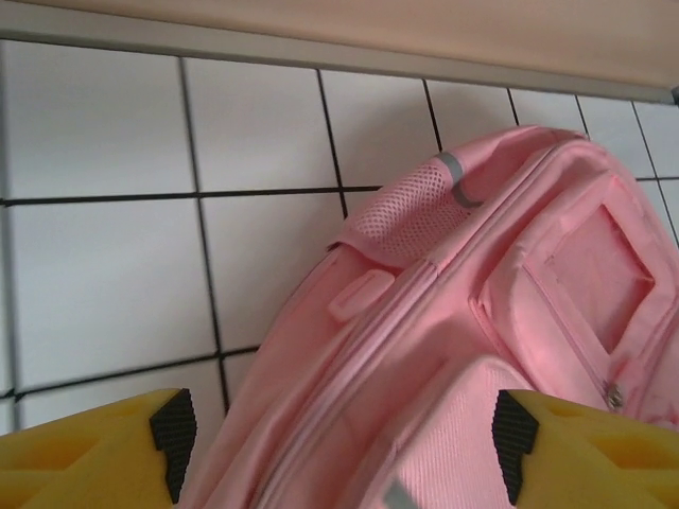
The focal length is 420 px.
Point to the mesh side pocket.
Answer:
(408, 207)

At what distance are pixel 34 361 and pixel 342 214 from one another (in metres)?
0.199

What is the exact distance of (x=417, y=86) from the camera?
1.174 feet

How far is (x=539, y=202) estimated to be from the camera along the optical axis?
9.98 inches

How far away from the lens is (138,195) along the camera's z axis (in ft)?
0.815

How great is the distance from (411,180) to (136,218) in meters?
0.164

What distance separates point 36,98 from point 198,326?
0.524 feet

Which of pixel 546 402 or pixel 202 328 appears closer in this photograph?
pixel 546 402

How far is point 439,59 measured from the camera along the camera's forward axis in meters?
0.379

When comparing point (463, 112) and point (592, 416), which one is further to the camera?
point (463, 112)

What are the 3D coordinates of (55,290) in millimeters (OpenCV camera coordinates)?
(-150, 18, 221)

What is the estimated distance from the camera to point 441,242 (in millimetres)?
221

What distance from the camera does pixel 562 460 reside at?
68 mm

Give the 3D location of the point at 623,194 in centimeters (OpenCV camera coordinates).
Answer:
(19.7, -4.3, 28.6)

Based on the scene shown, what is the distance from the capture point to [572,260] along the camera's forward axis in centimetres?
27.1

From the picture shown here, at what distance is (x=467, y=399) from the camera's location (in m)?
0.181

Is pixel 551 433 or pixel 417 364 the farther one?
pixel 417 364

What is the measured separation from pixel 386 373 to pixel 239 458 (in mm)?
71
